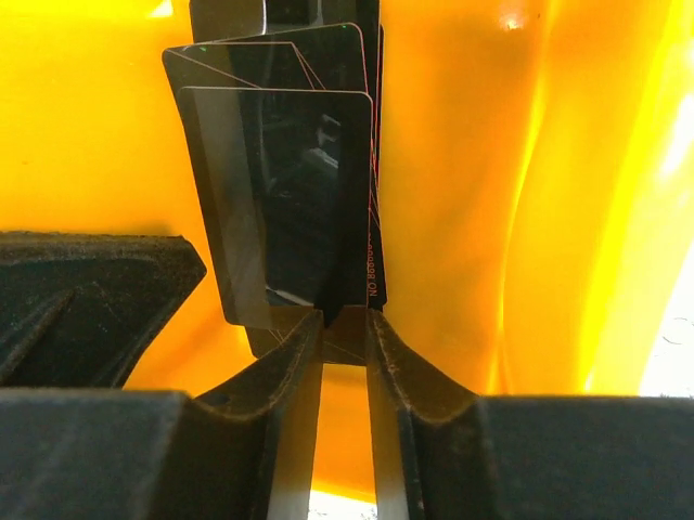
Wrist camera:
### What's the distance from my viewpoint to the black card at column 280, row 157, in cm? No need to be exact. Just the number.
12

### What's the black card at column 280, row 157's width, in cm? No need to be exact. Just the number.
5

